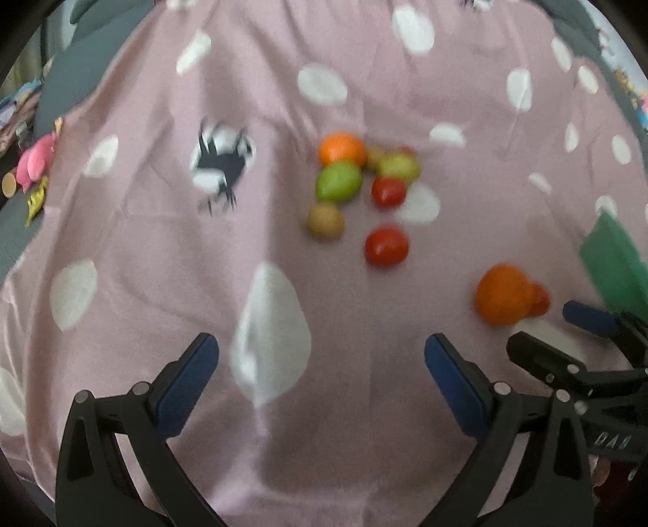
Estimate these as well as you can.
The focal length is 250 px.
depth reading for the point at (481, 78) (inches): 9.0
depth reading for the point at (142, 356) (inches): 4.3
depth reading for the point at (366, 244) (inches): 6.3
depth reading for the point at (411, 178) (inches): 8.4
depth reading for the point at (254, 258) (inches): 5.1
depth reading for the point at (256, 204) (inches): 6.2
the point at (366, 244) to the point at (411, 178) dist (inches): 4.0
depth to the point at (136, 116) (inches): 8.0
